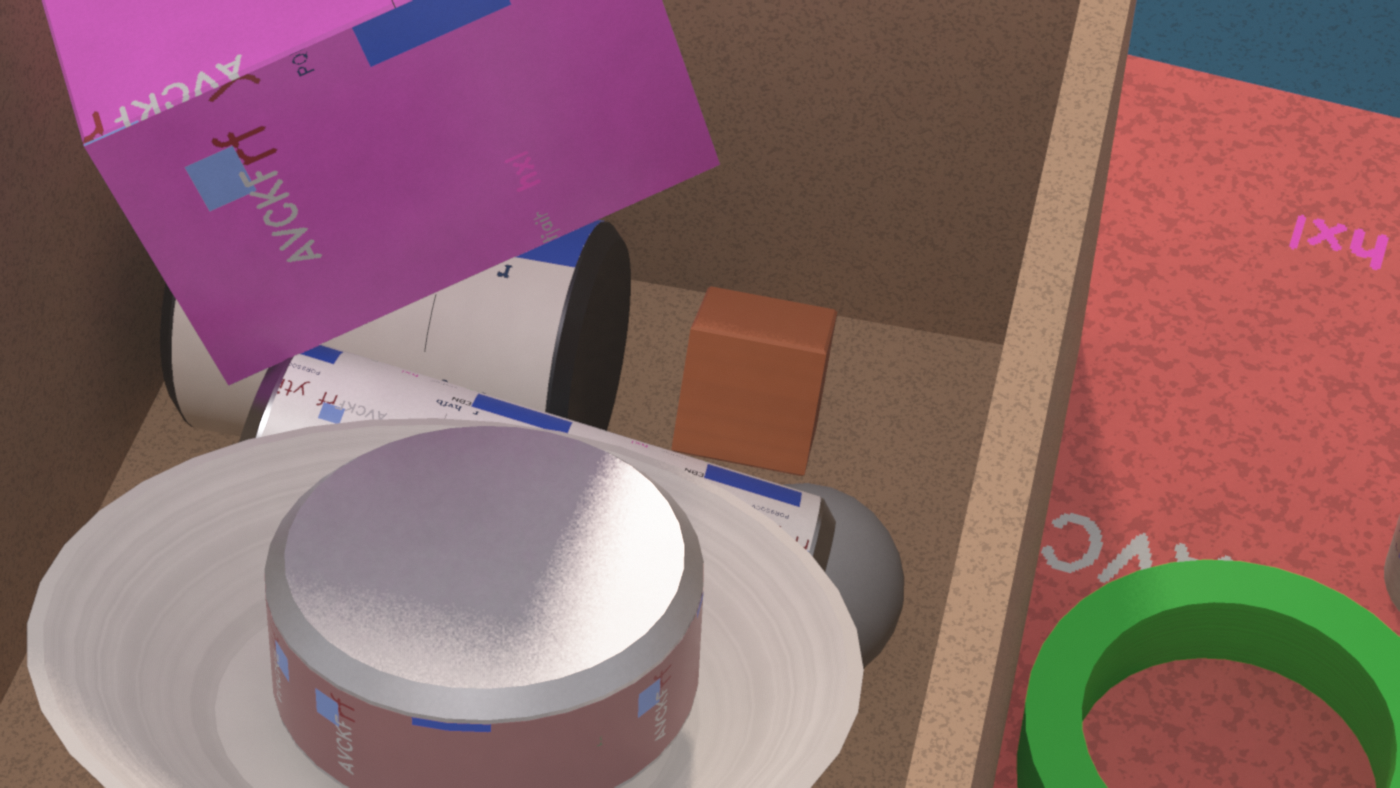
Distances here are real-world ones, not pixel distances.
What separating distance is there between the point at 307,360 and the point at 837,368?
197 millimetres

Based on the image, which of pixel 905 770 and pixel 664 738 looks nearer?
pixel 664 738

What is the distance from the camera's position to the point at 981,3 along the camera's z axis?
665mm

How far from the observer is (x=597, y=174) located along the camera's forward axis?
59.1 centimetres

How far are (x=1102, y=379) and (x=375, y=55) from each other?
0.278m

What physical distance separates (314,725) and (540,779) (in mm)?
44

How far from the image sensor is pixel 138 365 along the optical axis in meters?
0.721

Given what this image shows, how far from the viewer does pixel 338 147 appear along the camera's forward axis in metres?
0.561

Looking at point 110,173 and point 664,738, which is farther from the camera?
point 110,173

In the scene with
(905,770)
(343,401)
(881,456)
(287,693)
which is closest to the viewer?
(287,693)

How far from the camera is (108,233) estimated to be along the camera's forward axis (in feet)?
2.244

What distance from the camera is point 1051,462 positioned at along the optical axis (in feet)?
2.136

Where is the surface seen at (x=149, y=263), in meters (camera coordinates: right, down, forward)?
(-0.150, -0.035, 0.716)

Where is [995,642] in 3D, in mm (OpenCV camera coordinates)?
(53, 45, 477)

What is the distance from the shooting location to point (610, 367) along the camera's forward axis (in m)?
0.714

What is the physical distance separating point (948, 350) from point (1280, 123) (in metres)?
0.148

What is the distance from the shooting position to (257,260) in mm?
574

